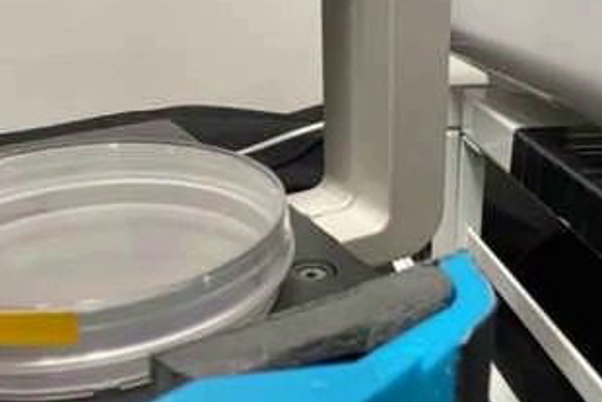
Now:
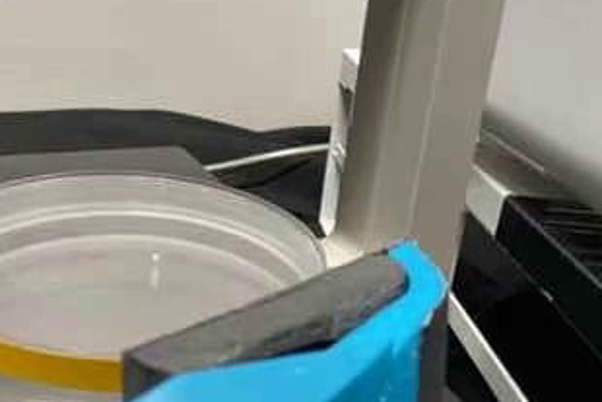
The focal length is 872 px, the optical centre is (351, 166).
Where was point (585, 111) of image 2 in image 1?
[579, 28]
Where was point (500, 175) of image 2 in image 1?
[512, 112]
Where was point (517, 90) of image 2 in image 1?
[513, 20]
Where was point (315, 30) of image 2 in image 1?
hidden
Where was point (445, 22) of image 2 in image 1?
out of view
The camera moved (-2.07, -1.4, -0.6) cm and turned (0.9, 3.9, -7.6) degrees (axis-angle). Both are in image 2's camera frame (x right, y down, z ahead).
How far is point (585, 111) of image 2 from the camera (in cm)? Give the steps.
In image 1: (579, 28)
Lens distortion: small
Corrected for the turn = (579, 28) rotated by (-0.9, -3.9, 7.6) degrees = (531, 71)
Parallax in x = 531 − 585 = -54 px
Pixels from centre = 531 − 351 = 180 px
Depth = (focal length × move right − pixels from centre × move ahead) / parallax = (872 × (-2.07) − 180 × (-0.6)) / (-54) = (-1805.04 − (-108)) / (-54) = -1697.04 / (-54) = 31.4 cm
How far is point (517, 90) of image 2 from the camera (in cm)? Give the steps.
In image 1: (513, 20)
Lens distortion: small
Corrected for the turn = (513, 20) rotated by (-0.9, -3.9, 7.6) degrees = (469, 54)
Parallax in x = 469 − 517 = -48 px
Pixels from centre = 469 − 351 = 118 px
Depth = (focal length × move right − pixels from centre × move ahead) / parallax = (872 × (-2.07) − 118 × (-0.6)) / (-48) = (-1805.04 − (-70.8)) / (-48) = -1734.24 / (-48) = 36.1 cm
